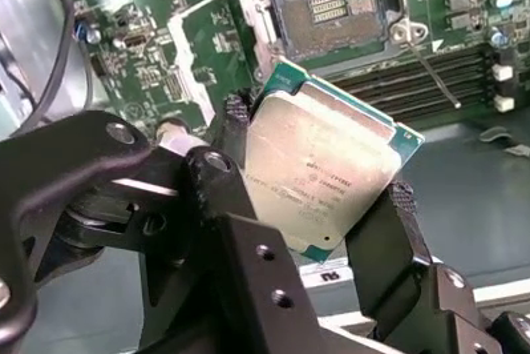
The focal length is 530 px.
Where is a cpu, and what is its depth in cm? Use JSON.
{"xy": [322, 167], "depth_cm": 14.5}
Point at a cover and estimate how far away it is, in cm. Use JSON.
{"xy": [211, 56], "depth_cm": 31.1}
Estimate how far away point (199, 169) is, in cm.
10.9
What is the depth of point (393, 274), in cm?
13.3
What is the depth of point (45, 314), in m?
0.293
